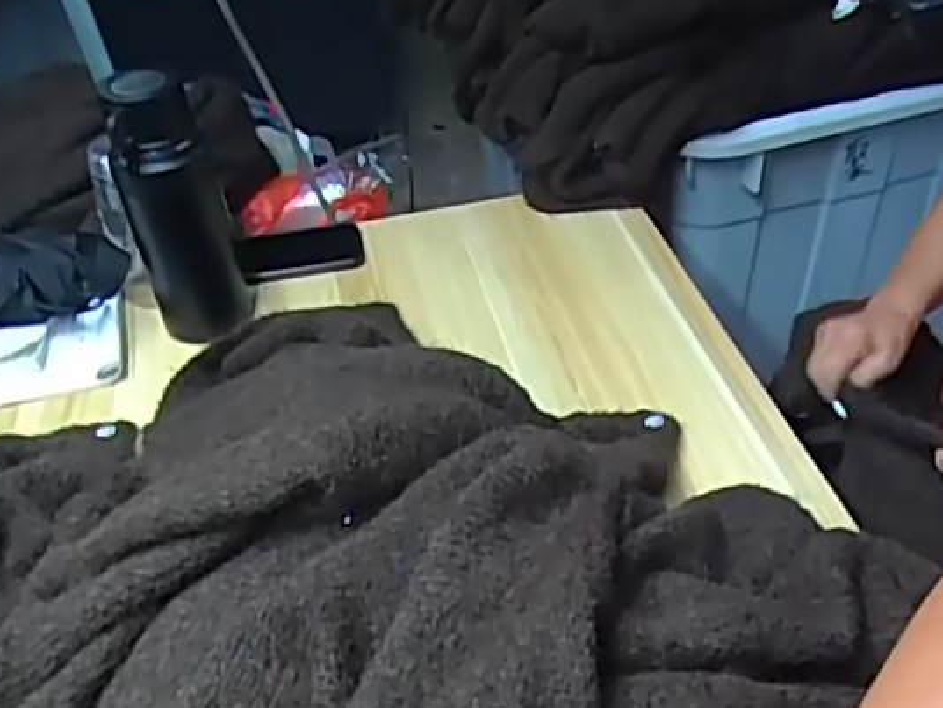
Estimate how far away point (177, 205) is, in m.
0.835
